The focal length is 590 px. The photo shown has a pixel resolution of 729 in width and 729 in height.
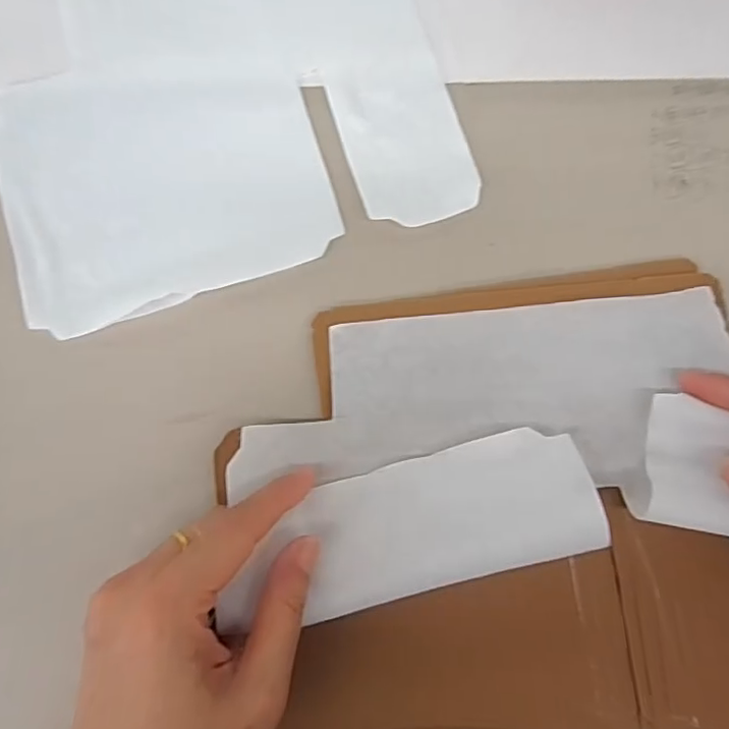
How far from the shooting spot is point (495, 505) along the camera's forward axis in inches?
10.10

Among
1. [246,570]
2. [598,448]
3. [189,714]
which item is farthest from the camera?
[598,448]

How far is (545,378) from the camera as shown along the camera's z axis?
0.915 feet

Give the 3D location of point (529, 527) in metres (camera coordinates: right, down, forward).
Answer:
(0.068, 0.066, 0.254)

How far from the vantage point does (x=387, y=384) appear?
11.03 inches

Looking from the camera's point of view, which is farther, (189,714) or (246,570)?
(246,570)

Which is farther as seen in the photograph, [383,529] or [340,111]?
[340,111]

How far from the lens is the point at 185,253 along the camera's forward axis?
0.295 meters

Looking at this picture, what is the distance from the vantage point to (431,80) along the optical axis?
29.7 centimetres

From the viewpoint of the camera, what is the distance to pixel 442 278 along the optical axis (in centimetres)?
29.0

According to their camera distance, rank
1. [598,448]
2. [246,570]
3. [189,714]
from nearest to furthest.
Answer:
[189,714]
[246,570]
[598,448]

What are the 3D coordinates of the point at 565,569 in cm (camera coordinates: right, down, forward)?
(9.0, 9.0, 27.7)

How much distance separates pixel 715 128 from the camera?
296mm

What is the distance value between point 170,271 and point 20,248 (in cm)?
7.5

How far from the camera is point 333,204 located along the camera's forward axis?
0.293 metres

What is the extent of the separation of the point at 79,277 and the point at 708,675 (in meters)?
0.338

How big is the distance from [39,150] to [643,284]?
1.024ft

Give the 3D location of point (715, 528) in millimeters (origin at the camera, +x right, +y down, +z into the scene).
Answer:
(139, 64, 247)

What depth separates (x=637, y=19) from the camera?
301 millimetres

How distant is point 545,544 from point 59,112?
31.2 centimetres

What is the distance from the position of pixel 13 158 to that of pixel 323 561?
253 millimetres

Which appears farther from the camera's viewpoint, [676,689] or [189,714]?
[676,689]

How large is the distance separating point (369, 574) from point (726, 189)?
25.3 centimetres
